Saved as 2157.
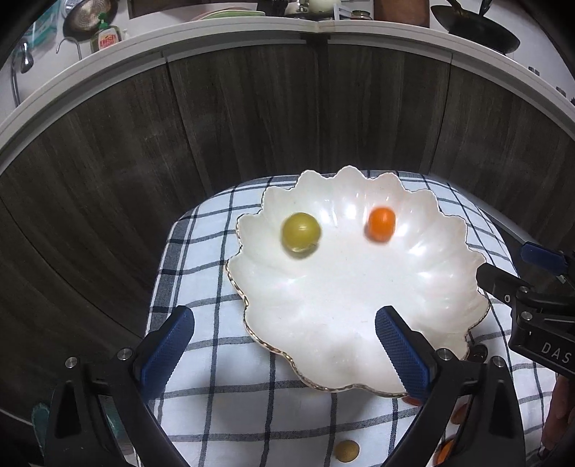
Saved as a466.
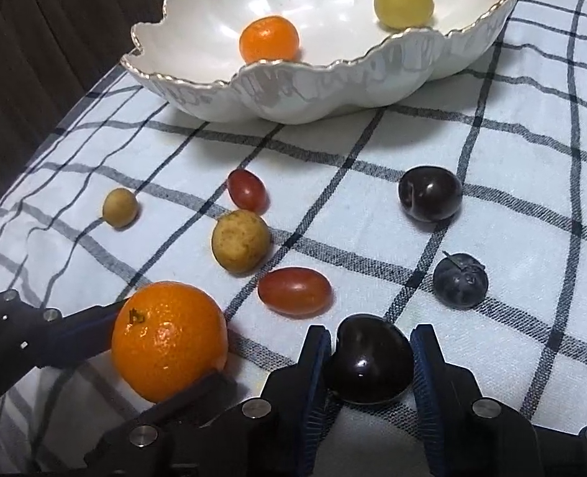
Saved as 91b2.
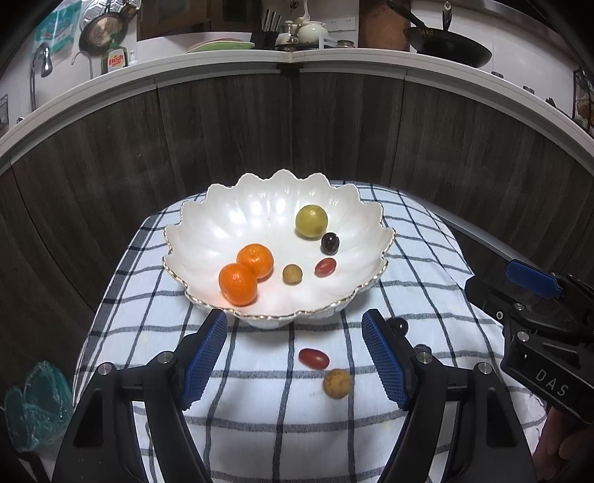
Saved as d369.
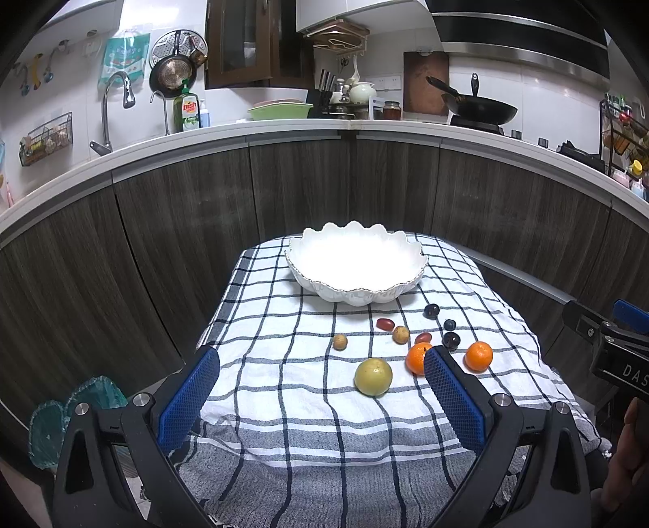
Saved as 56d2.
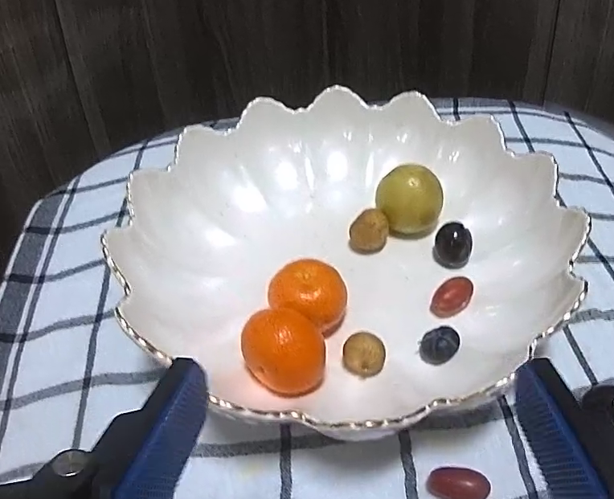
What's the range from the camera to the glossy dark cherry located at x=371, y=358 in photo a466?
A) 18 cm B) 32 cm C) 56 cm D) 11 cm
D) 11 cm
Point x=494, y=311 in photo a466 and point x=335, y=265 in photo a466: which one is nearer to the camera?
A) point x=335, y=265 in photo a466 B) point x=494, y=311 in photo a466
B) point x=494, y=311 in photo a466
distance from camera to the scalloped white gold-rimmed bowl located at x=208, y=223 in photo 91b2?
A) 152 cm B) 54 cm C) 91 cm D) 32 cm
D) 32 cm
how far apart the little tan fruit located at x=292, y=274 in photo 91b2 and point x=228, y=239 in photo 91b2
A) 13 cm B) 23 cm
A) 13 cm
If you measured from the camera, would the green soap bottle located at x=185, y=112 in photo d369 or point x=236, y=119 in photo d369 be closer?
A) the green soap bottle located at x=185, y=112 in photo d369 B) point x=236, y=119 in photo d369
A) the green soap bottle located at x=185, y=112 in photo d369
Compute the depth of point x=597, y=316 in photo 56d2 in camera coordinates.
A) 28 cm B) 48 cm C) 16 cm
A) 28 cm
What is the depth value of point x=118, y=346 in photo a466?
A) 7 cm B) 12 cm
B) 12 cm
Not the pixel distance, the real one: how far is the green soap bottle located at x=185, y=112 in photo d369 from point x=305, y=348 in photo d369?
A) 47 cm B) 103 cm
B) 103 cm
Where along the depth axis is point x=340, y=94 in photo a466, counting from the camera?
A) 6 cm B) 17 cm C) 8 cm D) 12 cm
B) 17 cm
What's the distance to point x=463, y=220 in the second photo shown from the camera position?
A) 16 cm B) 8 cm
A) 16 cm
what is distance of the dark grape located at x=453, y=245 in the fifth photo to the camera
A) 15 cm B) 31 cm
B) 31 cm
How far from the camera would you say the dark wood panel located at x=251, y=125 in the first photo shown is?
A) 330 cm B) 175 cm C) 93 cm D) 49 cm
D) 49 cm
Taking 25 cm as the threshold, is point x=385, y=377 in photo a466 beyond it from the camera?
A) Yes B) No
B) No
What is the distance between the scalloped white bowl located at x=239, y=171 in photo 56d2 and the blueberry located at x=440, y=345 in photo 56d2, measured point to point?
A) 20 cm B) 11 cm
A) 20 cm
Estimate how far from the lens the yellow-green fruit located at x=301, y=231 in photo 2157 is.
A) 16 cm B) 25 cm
B) 25 cm
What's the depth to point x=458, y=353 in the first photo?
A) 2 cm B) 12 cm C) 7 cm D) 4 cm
B) 12 cm
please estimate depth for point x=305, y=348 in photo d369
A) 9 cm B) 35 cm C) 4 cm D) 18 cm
B) 35 cm
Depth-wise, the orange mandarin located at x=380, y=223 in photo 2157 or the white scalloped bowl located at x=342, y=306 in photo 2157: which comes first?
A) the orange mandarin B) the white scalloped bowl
B) the white scalloped bowl
